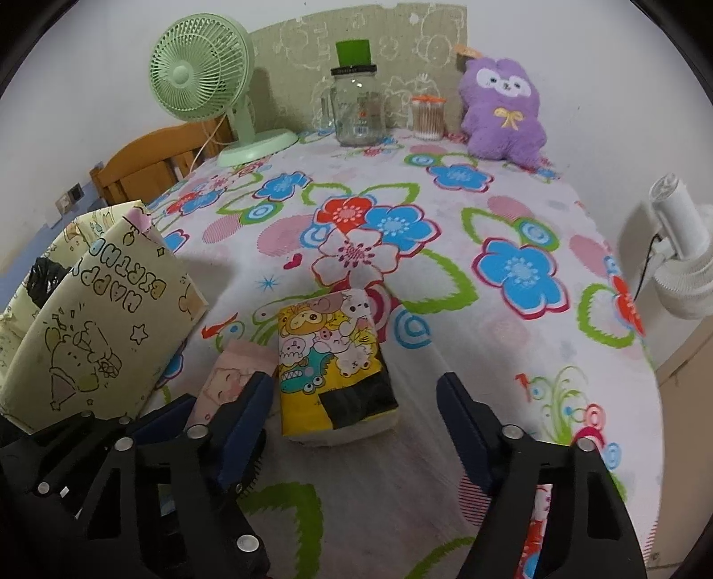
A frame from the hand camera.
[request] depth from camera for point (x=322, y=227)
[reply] 0.237 m
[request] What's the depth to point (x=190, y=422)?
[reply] 0.121 m
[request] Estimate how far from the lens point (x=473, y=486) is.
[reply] 0.097 m
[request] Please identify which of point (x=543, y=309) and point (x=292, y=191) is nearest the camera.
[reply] point (x=543, y=309)
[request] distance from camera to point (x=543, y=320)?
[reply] 0.148 m
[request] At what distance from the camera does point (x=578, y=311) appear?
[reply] 0.149 m
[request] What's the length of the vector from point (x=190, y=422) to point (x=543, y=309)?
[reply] 0.229 m
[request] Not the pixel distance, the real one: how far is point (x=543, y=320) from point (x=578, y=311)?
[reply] 0.037 m
